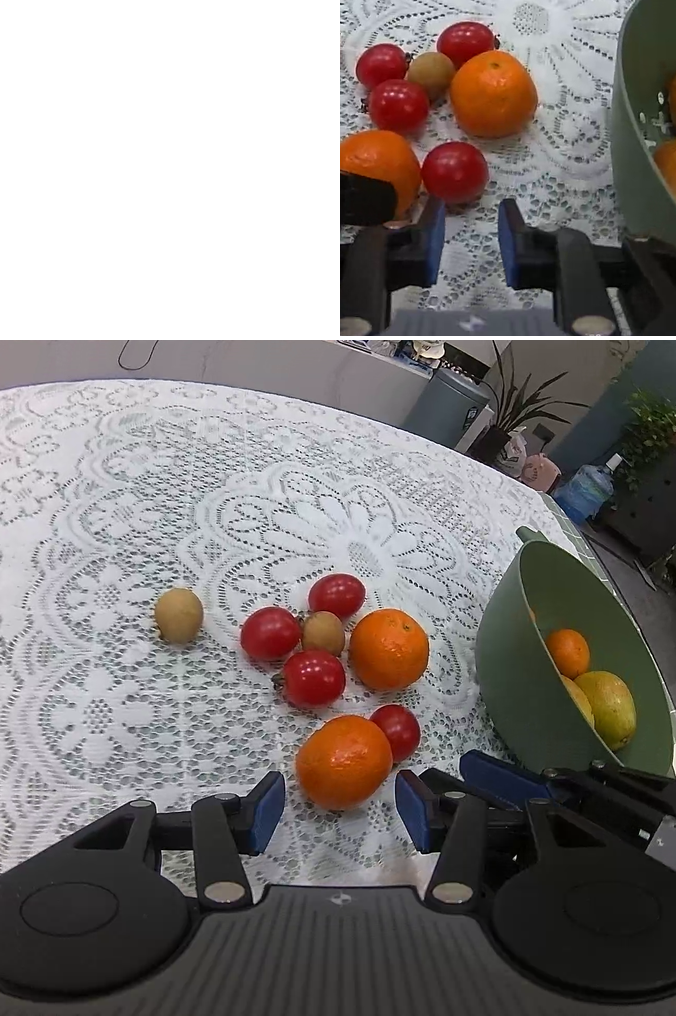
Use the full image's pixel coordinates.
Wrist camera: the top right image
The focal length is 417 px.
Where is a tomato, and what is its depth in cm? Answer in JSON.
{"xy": [454, 172], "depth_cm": 18.8}
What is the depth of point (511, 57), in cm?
21.6
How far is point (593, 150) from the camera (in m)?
0.23
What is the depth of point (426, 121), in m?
0.22
